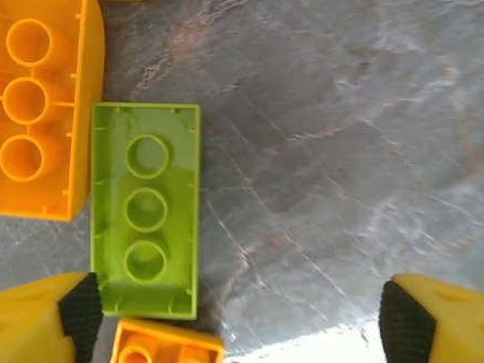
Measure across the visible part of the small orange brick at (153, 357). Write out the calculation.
Real size ~ 3.2 cm
Endpoints: (111, 357), (223, 357)
Size in pixels = 223 - 111 = 112 px
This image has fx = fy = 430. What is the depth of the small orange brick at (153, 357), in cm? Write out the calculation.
Depth = focal length * real size / size in pixels = 430 * 3.2 / 112 = 12.3 cm
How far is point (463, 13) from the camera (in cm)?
13.6
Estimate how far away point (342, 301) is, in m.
0.141
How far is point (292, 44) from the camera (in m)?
0.137
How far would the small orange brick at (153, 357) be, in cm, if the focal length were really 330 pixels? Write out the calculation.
Depth = focal length * real size / size in pixels = 330 * 3.2 / 112 = 9.4 cm
